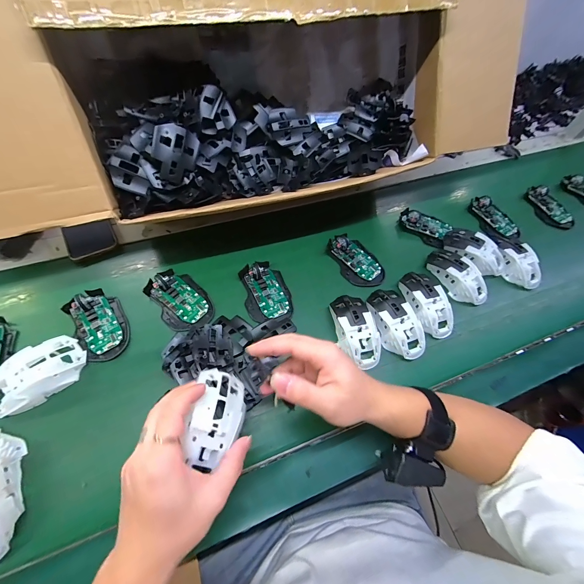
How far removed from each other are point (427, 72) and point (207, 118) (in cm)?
34.8

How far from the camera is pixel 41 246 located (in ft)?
1.554

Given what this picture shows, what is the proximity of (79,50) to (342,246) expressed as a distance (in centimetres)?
43.3

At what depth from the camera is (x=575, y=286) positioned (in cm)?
52.6

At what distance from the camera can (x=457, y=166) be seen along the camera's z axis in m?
0.690

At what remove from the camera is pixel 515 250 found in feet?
1.647

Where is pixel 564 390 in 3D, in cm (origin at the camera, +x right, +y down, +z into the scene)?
(99.4, 36.0, 102.8)

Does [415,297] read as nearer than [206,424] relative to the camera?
No

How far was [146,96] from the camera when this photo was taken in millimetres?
359

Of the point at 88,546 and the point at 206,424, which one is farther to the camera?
the point at 88,546

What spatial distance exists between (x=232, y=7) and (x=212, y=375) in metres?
0.400

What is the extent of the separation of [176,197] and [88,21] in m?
0.174

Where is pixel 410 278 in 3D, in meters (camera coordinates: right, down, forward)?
(0.200, -0.022, 0.475)

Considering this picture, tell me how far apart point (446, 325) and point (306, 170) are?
325 millimetres

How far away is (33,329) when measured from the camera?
0.413m

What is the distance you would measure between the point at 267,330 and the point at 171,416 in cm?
19.2

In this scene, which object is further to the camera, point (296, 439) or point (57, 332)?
point (57, 332)

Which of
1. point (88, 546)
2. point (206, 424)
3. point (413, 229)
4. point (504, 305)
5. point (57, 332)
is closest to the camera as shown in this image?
point (206, 424)

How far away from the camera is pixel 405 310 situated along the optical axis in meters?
0.430

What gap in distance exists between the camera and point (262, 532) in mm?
449

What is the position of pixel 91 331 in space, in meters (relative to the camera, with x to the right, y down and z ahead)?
(-0.286, 0.057, 0.402)

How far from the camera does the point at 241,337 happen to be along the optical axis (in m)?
0.406

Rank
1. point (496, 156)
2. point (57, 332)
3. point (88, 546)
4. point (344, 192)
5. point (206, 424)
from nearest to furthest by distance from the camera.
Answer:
1. point (206, 424)
2. point (88, 546)
3. point (57, 332)
4. point (344, 192)
5. point (496, 156)
